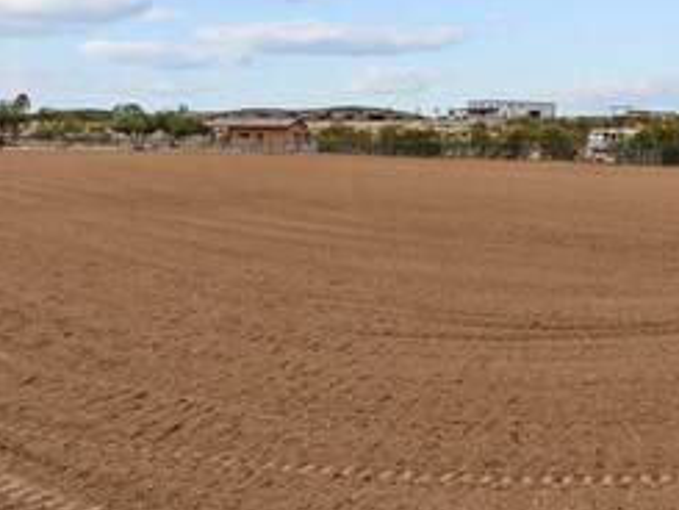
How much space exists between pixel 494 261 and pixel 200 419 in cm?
805

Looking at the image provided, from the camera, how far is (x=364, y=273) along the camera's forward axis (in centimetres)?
1295

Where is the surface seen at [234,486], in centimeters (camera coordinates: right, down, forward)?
(-53, 120, 540)

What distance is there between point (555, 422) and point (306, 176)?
123 feet

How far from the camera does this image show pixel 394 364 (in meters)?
7.93

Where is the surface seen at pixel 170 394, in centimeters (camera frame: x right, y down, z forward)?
(-116, 96, 713)

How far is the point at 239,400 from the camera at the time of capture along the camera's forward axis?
6973mm

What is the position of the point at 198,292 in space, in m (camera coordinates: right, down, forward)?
(-1.57, 0.40, 11.41)

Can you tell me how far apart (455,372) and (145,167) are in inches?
1827

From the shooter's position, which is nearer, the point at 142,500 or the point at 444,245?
the point at 142,500

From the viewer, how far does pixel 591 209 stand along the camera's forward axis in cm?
2376

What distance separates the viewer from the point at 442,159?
7465 cm

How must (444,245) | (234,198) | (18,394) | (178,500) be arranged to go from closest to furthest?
(178,500), (18,394), (444,245), (234,198)

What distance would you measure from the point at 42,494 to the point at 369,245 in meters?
11.0

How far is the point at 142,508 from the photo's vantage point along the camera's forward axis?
16.9 ft

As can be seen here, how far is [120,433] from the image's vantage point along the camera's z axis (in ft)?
20.7

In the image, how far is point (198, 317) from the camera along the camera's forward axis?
9932 millimetres

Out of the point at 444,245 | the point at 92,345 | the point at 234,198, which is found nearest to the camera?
the point at 92,345

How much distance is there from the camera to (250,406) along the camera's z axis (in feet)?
22.4

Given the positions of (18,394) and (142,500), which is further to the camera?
(18,394)

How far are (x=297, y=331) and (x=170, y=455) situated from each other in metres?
3.44

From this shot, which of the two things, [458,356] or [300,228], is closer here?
[458,356]

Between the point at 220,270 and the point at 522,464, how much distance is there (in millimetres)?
8114
